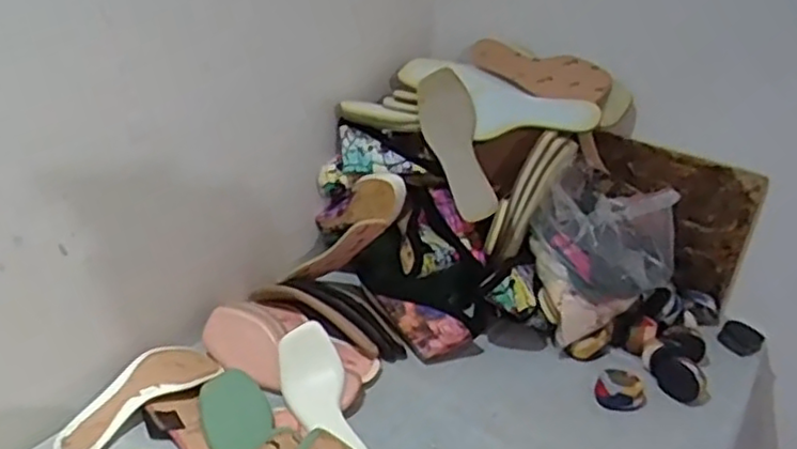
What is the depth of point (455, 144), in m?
1.071
